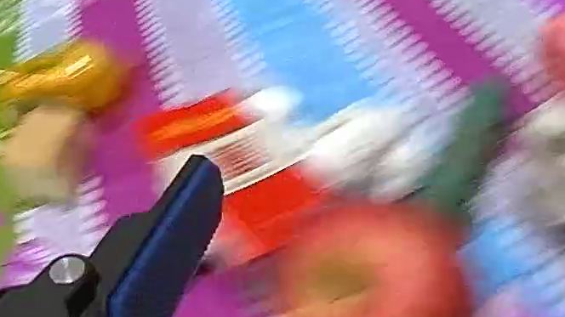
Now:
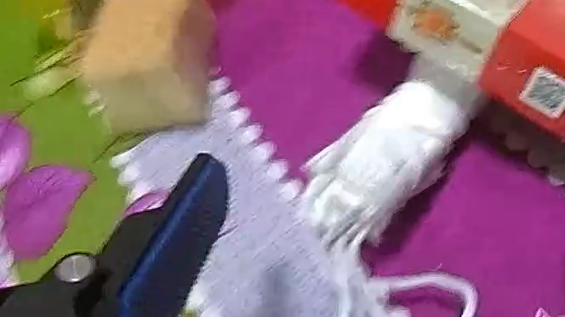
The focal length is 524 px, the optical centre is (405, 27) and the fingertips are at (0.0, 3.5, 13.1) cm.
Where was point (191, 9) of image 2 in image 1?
[76, 133]
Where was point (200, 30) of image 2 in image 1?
[80, 147]
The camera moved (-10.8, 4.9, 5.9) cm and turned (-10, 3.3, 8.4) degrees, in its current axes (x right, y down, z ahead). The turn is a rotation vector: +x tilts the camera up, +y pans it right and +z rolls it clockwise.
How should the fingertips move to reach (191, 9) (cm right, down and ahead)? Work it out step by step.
Match in image 1: (76, 133)
Lens distortion: too large to triangulate
Estimated depth ≈ 17.6 cm
Right of the camera ≈ -7.6 cm
Down from the camera ≈ -0.6 cm
Offset = (right, down, depth) − fingertips = (-7.6, -0.6, 17.6) − (0.0, 3.5, 13.1) = (-7.6, -4.1, 4.5) cm
Would the fingertips close on that exact spot? no
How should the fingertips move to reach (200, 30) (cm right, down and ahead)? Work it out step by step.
Match in image 1: (80, 147)
Lens distortion: too large to triangulate
Estimated depth ≈ 18.2 cm
Right of the camera ≈ -7.5 cm
Down from the camera ≈ 0.1 cm
Offset = (right, down, depth) − fingertips = (-7.5, 0.1, 18.2) − (0.0, 3.5, 13.1) = (-7.5, -3.4, 5.1) cm
Would the fingertips close on that exact spot? no
